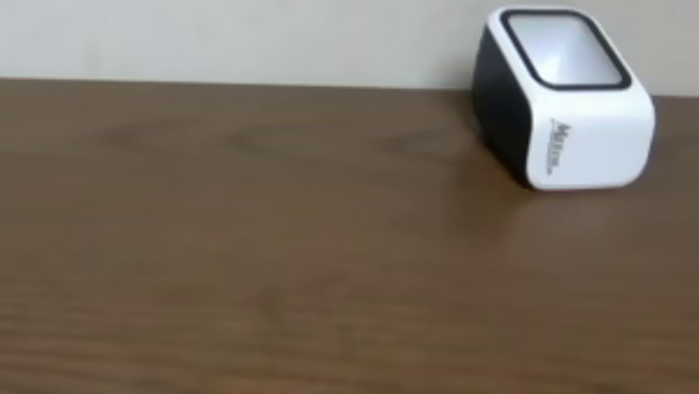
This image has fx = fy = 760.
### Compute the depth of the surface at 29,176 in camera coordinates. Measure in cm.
44.8

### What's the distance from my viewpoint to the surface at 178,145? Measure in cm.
50.6

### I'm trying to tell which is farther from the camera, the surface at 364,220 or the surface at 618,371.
surface at 364,220

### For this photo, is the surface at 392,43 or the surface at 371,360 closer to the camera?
surface at 371,360

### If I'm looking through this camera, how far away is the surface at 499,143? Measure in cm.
53.9

